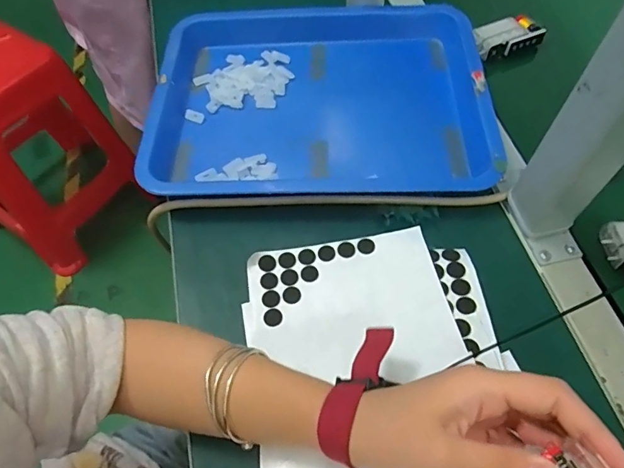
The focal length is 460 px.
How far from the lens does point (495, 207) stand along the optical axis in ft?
1.348

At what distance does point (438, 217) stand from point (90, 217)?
1.064 metres

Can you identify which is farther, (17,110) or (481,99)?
(17,110)

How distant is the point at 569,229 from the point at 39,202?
3.916ft

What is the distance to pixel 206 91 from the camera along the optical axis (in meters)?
0.498

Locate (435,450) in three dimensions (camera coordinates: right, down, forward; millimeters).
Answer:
(55, 97, 201)

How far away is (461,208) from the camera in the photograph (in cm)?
41.3

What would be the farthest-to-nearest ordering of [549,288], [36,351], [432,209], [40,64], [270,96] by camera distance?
[40,64], [270,96], [432,209], [549,288], [36,351]

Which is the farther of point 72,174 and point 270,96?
point 72,174

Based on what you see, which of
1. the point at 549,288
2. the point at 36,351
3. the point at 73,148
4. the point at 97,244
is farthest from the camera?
the point at 73,148

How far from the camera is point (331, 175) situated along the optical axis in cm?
41.4

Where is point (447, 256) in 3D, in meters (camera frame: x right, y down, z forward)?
(0.113, 0.019, 0.379)

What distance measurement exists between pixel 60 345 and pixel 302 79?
0.363 metres

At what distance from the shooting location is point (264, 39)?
0.539 m

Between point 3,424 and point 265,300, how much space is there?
0.188 metres

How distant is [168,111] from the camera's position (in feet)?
1.537

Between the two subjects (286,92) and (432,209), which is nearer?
(432,209)

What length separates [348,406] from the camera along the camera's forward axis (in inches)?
9.58

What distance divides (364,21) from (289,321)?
0.364m

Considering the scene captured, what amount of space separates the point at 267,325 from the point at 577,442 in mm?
218

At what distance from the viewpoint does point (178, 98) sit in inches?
19.19

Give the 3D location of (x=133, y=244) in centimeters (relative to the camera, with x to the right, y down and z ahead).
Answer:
(-49.1, 2.9, 125.3)

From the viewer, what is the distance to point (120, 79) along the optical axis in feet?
2.756
